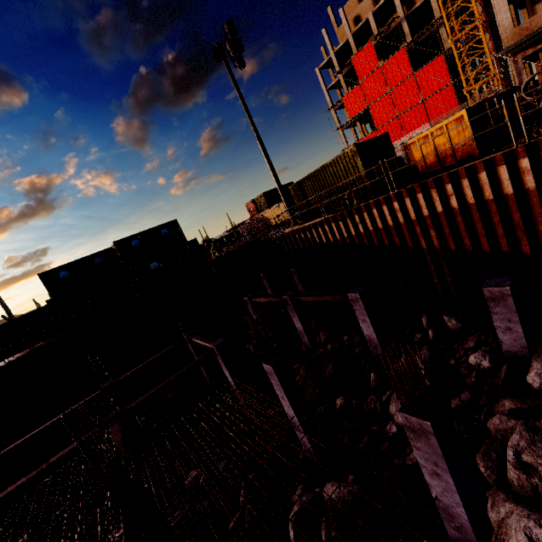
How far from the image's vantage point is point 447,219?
996 centimetres

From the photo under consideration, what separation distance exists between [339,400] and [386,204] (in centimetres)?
853

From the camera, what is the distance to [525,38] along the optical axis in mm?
14746

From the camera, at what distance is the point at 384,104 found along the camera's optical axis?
4435 cm

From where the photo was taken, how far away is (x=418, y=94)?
132 ft

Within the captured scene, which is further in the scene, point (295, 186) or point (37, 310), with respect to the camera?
point (37, 310)

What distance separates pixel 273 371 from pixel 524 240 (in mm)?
8968

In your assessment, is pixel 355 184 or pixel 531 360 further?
pixel 355 184

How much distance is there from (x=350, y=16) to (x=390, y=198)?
56222mm

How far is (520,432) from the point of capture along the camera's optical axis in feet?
19.8

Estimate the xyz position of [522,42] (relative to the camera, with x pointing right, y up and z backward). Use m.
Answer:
(13.83, 12.58, -14.89)

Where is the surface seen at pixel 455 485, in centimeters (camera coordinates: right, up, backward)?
(333, -385, -488)

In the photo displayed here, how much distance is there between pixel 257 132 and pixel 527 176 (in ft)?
42.9

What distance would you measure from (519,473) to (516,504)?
2.05ft

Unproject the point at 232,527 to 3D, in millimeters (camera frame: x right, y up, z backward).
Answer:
(-1236, -8443, -8963)

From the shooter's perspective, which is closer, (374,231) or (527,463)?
(527,463)

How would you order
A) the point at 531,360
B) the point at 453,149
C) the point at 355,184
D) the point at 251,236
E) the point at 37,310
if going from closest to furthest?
1. the point at 531,360
2. the point at 453,149
3. the point at 355,184
4. the point at 37,310
5. the point at 251,236

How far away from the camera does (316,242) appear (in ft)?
51.5

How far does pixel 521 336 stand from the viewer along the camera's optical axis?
7.58 m

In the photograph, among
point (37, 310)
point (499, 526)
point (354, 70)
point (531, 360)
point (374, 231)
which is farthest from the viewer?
point (354, 70)

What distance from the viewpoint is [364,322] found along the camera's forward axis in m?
11.9

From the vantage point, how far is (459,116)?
30.2 feet

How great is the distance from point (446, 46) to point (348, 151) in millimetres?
40169
